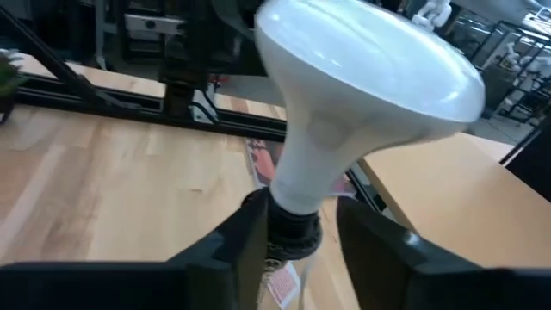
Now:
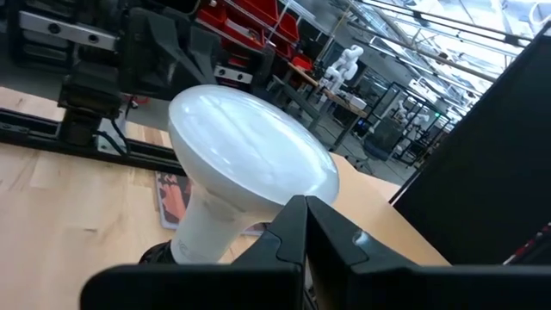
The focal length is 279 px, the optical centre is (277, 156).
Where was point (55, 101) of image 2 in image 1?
[157, 80]
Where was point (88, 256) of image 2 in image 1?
[197, 212]
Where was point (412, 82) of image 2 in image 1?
[528, 17]
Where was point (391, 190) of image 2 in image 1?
[501, 150]
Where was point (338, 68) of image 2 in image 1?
[426, 14]
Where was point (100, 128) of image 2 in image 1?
[194, 99]
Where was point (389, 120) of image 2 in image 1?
[494, 69]
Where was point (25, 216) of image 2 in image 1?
[147, 178]
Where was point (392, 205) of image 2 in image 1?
[504, 166]
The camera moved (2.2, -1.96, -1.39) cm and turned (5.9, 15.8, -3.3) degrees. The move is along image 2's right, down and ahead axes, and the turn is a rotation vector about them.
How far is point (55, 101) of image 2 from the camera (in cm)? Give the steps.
Same point in image 1: (157, 80)
Lens distortion: small
Without the rotation = (157, 80) rotated by (-5.9, -15.8, 3.3) degrees = (60, 90)
Parallax in y = 90 - 101 = -11 px
Pixels from centre = 90 - 156 = -66 px
Depth = (focal length × move down - pixels from centre × move ahead) / parallax = (279 × (-1.96) - (-66) × (-1.39)) / (-11) = (-546.84 - 91.74) / (-11) = -638.58 / (-11) = 58.1 cm
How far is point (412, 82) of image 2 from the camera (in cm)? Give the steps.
Same point in image 1: (528, 17)
Lens distortion: small
Without the rotation = (528, 17) rotated by (-5.9, -15.8, 3.3) degrees = (413, 81)
Parallax in x = 413 - 412 = 1 px, too small to triangulate
Depth ≈ 515.3 cm
